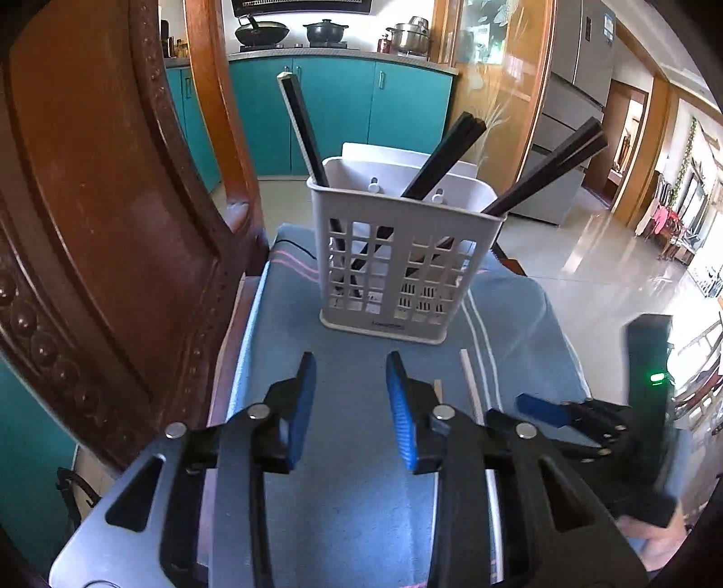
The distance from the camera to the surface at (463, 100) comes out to 1081 millimetres.
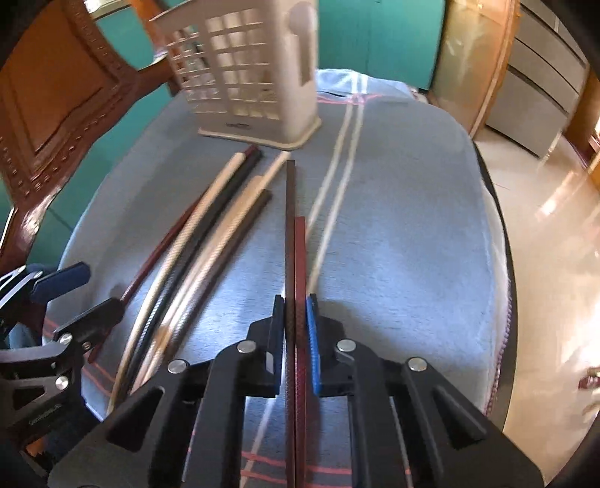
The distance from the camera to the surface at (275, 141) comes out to 201 millimetres.
